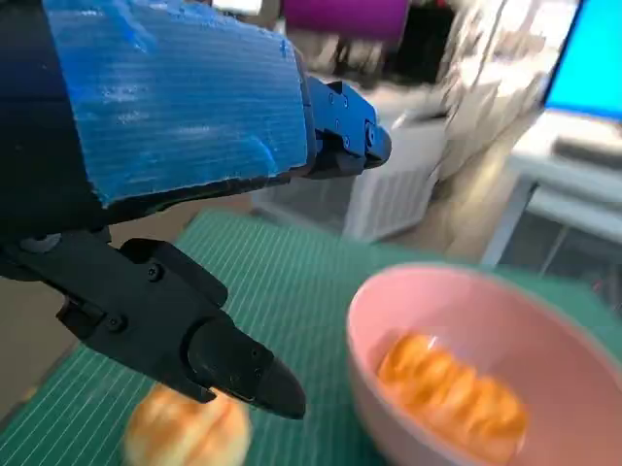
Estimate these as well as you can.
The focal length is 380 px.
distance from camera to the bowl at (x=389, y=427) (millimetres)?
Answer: 220 mm from the camera.
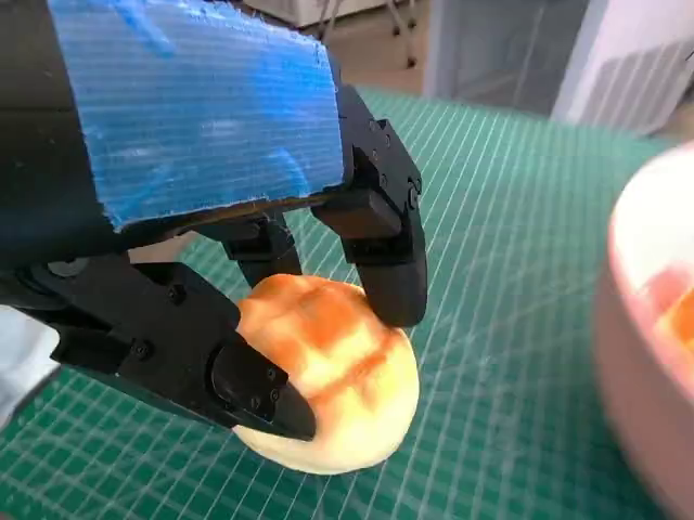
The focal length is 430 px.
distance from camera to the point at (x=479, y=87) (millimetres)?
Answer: 1589 mm from the camera.
